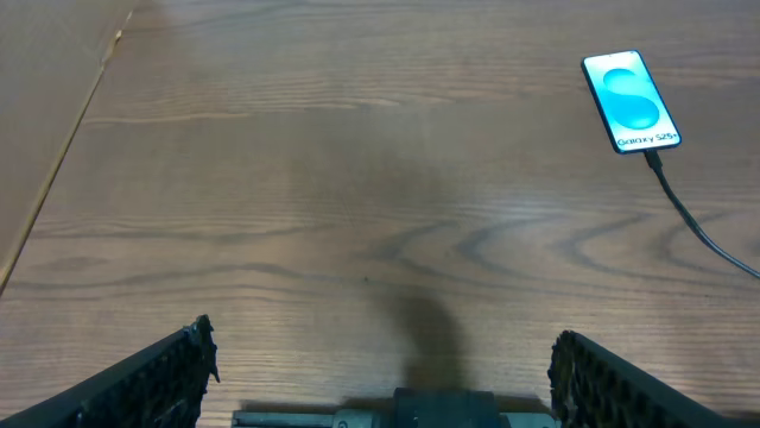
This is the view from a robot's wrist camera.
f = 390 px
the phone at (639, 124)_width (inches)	3.2
